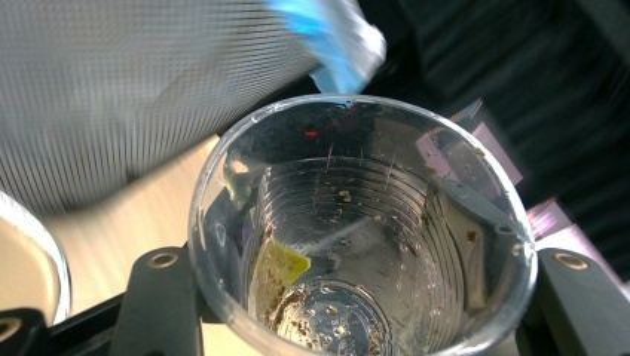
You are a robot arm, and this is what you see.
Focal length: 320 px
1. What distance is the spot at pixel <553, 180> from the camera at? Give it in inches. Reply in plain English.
The spot at pixel <553, 180> is at a depth of 47.2 in.
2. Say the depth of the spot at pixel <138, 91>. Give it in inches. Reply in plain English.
The spot at pixel <138, 91> sits 7.3 in from the camera.
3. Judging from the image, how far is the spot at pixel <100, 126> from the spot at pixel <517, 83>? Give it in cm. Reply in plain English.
The segment joining the spot at pixel <100, 126> and the spot at pixel <517, 83> has a length of 131.8 cm.
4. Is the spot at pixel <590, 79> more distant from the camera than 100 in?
no
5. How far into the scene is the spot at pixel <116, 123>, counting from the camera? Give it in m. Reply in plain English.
The spot at pixel <116, 123> appears at a camera distance of 0.203 m.
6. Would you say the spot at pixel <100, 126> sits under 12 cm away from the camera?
no
